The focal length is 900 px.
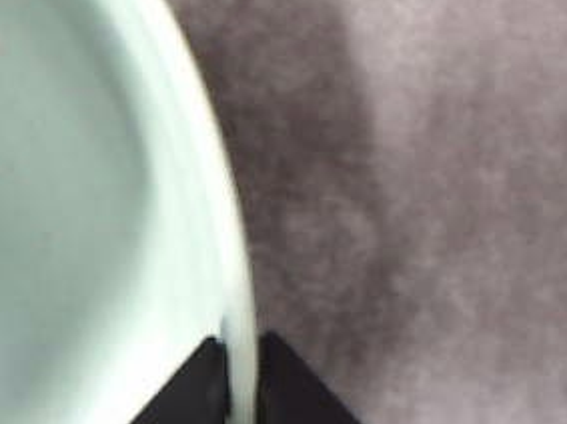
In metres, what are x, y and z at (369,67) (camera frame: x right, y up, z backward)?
(0.013, 0.022, -0.134)

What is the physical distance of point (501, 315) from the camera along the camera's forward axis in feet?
0.429

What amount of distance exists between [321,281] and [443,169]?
2.5 cm

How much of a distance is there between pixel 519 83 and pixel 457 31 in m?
0.012

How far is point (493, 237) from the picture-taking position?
0.131 m

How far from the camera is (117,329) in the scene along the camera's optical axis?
0.144 m

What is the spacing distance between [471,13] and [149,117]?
0.164 feet

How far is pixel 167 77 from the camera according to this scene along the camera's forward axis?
117 mm

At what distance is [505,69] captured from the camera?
0.129 m

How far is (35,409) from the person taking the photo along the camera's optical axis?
0.149 metres

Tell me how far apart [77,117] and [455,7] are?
6.1cm

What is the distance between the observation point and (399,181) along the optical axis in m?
0.134

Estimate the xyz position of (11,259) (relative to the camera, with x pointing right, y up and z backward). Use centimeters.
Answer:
(-4.5, -0.8, -15.0)

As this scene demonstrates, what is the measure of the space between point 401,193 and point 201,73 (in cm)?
3.7

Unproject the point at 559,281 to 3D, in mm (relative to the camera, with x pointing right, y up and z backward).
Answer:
(38, -9, -129)

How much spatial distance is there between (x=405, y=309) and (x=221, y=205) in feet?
0.126

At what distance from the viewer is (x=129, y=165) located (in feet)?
0.462

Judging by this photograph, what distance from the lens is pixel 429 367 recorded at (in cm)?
13.4
